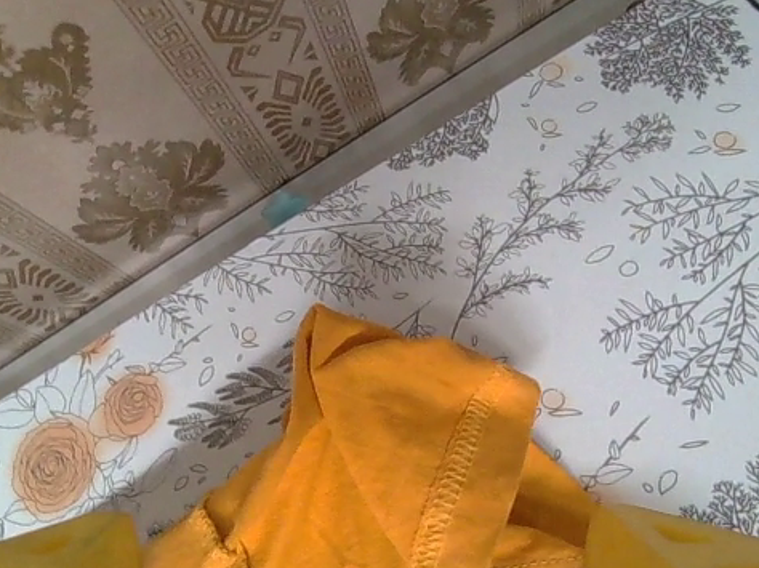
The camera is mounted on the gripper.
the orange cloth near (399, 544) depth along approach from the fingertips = 61 millimeters
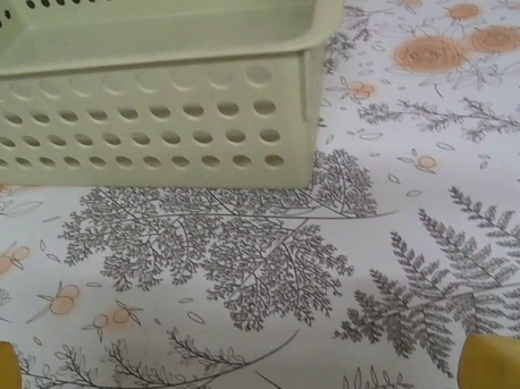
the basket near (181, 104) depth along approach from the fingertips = 110 millimeters
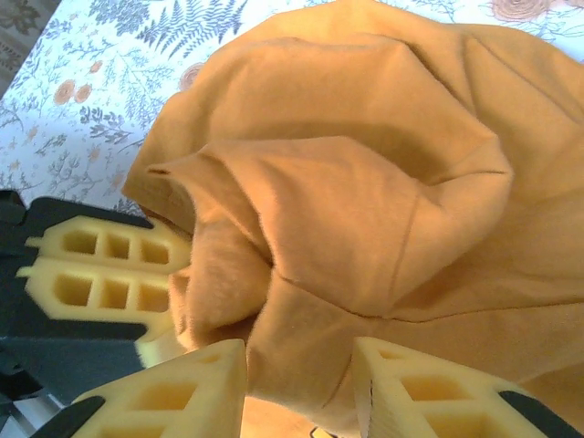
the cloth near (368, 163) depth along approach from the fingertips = 58 millimeters
